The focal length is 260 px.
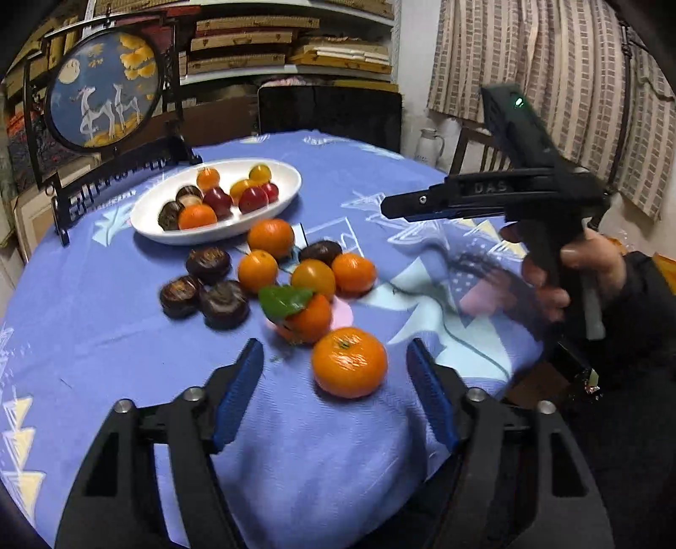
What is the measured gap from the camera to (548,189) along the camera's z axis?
0.113m

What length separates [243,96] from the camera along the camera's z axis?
1056 mm

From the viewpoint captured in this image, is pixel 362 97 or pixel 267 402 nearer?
pixel 267 402

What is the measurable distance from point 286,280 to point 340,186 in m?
0.251

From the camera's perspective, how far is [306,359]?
0.174 m

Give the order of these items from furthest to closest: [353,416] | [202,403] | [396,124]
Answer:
[396,124], [353,416], [202,403]

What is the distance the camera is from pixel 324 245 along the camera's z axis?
23.6cm

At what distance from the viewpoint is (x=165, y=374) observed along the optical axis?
0.152 meters

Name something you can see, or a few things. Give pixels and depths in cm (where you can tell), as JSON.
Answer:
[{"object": "woven blue cloth", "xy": [104, 320]}, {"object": "tangerine", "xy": [349, 362], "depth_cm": 13.4}, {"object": "white plate", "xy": [219, 232], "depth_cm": 25.3}]

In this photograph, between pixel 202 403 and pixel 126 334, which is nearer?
pixel 202 403

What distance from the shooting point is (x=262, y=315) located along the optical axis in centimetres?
20.4

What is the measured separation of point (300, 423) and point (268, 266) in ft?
0.411

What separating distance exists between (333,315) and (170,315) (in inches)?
5.73

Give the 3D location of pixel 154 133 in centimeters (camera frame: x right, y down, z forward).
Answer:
(-89.1, -71.6, 90.2)

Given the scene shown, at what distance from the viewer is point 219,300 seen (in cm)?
18.7

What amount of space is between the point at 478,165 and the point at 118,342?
1.702m

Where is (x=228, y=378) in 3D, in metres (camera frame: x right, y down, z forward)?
(-0.039, 0.036, 0.084)

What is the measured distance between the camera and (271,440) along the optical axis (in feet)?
0.411
